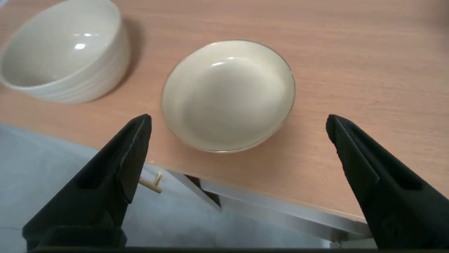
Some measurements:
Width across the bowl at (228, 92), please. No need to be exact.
About 14 cm
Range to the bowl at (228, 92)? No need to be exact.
About 26 cm
